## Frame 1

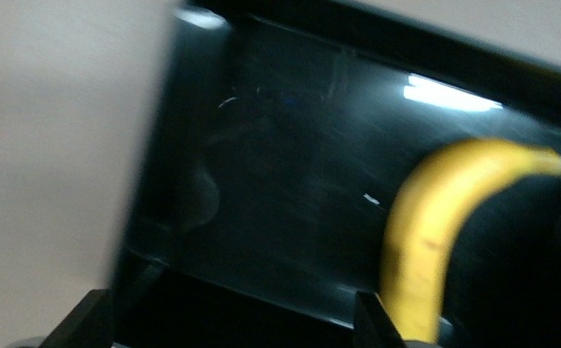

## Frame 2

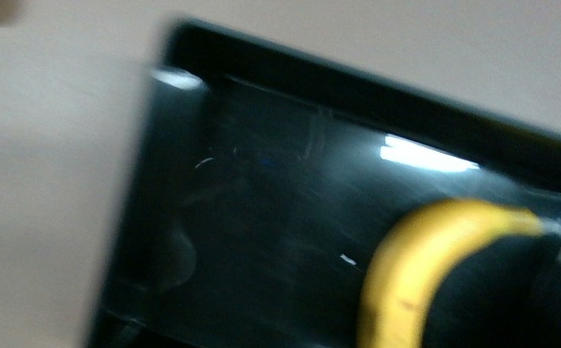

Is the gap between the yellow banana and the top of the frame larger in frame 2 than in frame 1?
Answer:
Yes.
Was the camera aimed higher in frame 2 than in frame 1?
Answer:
Yes.
